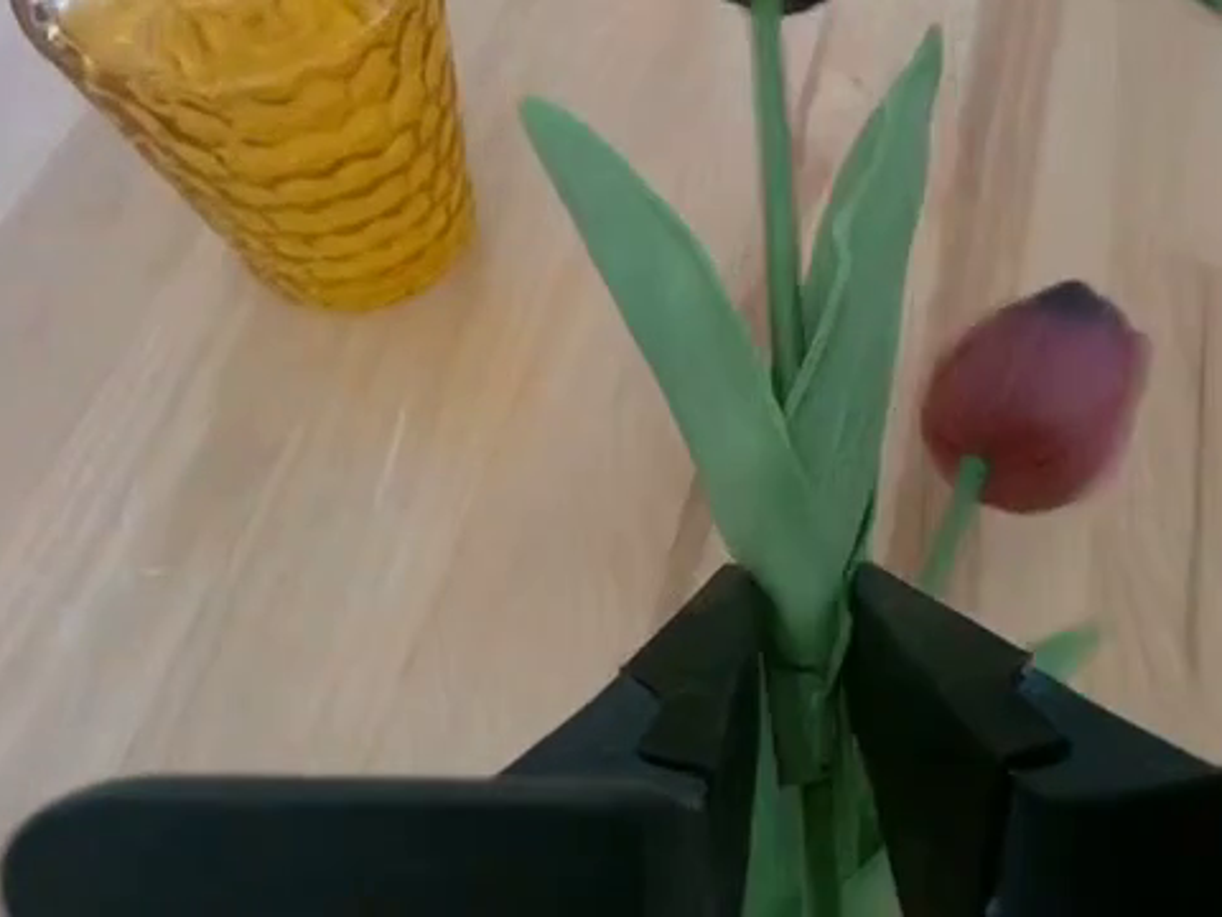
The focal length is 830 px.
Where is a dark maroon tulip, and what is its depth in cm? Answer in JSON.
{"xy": [1034, 398], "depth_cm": 13.9}
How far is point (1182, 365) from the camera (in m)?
0.215
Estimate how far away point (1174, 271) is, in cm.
22.7
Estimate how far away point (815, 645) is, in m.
0.103
